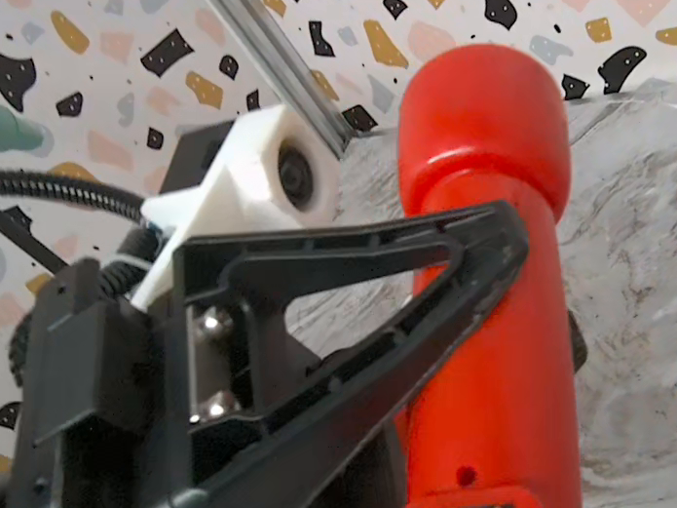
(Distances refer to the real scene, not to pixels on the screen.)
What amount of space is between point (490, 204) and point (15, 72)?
0.64m

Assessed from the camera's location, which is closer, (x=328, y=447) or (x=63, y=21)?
(x=328, y=447)

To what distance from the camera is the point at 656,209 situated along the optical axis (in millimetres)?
413

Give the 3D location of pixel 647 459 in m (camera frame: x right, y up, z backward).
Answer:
(0.156, -0.096, -0.298)

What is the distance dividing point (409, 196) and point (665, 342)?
245 millimetres

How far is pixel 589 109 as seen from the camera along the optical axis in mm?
540

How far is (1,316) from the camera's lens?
0.66m

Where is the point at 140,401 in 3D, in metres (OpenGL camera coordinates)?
(-0.038, -0.028, -0.139)

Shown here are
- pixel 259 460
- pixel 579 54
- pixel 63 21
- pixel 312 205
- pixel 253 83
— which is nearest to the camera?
pixel 259 460

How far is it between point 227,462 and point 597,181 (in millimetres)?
415

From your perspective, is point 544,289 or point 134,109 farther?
point 134,109

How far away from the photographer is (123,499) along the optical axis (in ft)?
0.42

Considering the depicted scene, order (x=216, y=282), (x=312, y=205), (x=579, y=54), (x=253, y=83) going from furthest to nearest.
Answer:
(x=253, y=83) > (x=579, y=54) > (x=312, y=205) > (x=216, y=282)

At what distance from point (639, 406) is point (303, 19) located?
0.56 metres

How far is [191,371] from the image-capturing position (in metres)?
0.14

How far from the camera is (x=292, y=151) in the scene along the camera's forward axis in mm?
227

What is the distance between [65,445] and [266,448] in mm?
37

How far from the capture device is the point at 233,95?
79.4 cm

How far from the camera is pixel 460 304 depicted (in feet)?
0.41

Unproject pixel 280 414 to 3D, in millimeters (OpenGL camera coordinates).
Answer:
(-10, -29, -125)

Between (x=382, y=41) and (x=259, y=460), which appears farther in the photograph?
(x=382, y=41)

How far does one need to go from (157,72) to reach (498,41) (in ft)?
1.14

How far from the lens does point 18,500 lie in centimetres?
12.8
